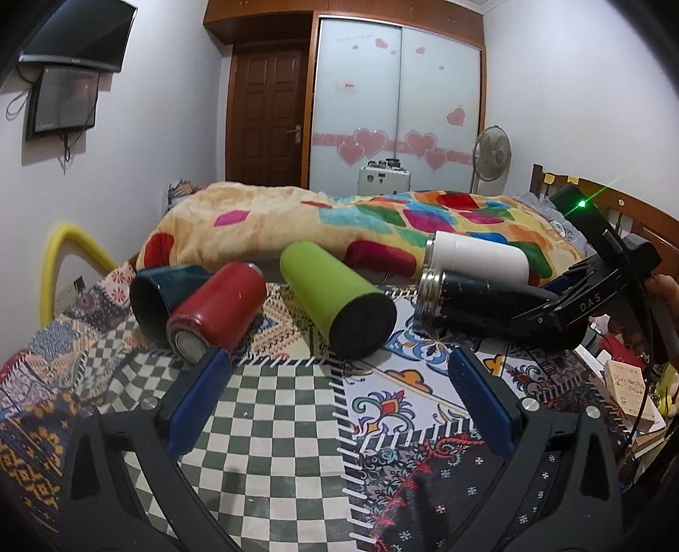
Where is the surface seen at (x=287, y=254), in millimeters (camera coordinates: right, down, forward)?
(-65, -23, 313)

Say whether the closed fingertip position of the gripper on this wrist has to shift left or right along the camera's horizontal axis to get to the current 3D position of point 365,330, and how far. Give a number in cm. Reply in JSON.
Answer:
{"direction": "right", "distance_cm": 2.1}

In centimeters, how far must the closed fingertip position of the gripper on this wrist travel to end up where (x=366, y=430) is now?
7.7

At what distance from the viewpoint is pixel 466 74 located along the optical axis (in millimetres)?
1601

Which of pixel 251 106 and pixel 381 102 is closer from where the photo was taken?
pixel 381 102

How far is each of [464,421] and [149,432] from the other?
0.630 feet

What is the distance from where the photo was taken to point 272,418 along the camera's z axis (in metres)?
0.16

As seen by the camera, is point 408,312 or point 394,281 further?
point 394,281

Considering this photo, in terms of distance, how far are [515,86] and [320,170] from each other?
1.78 metres

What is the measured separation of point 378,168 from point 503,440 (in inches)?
72.14

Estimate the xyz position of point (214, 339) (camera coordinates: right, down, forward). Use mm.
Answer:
(-93, 49, 172)

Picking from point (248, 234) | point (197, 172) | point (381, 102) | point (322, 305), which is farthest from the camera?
point (197, 172)

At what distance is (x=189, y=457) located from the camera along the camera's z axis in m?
0.12

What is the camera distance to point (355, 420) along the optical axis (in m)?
0.16

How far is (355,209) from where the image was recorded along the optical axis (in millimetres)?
686

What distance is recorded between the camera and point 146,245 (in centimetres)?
56.9

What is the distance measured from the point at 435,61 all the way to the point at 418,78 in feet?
0.85

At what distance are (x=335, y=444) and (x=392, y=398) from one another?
0.06 m

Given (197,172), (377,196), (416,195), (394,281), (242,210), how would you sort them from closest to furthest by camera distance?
1. (394,281)
2. (242,210)
3. (377,196)
4. (416,195)
5. (197,172)

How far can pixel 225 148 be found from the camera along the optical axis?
2373 mm

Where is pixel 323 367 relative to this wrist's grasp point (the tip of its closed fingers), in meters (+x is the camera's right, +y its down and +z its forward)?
(-0.014, 0.045, 0.080)

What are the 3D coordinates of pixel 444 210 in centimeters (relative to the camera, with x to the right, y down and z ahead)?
(39.1, -23.6, 90.8)

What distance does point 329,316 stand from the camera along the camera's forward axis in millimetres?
200

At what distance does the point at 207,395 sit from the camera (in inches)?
3.21

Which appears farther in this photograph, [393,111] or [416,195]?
[393,111]

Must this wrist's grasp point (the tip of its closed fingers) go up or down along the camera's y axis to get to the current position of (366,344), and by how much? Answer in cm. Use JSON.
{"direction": "down", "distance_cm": 2.6}

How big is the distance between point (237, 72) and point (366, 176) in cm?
195.5
